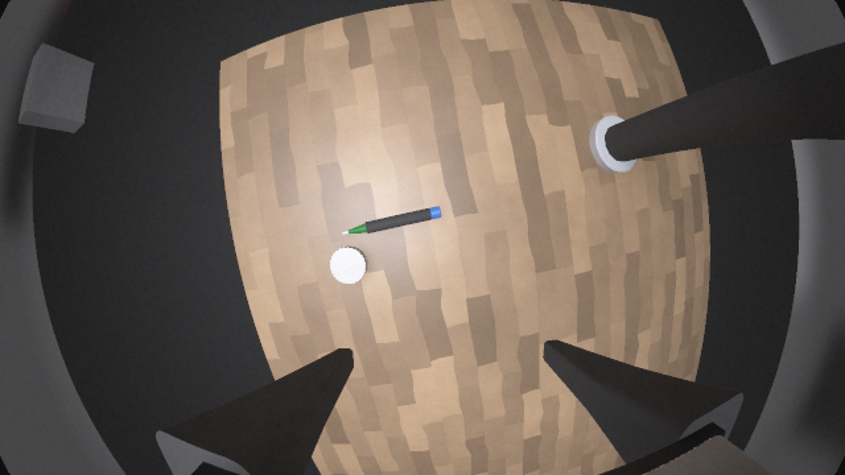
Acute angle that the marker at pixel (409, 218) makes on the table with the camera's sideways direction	12 degrees
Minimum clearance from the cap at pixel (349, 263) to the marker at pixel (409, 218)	1.7 cm
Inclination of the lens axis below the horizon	85 degrees
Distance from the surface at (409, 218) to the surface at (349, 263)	9.8 cm
